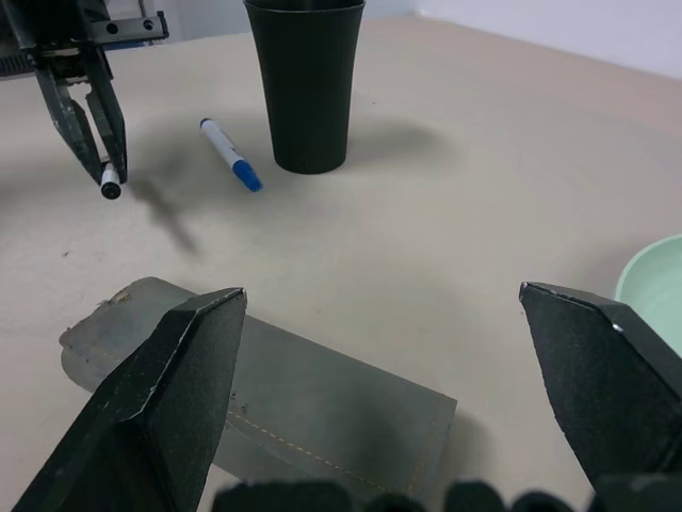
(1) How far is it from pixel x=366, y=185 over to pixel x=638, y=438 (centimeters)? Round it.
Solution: Around 26 cm.
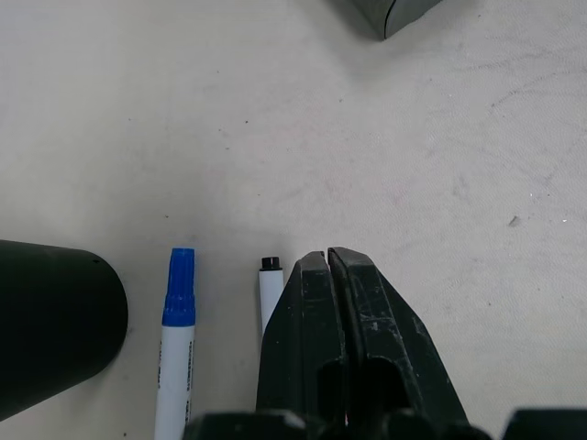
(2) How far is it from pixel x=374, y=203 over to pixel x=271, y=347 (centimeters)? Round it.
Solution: Around 9 cm.
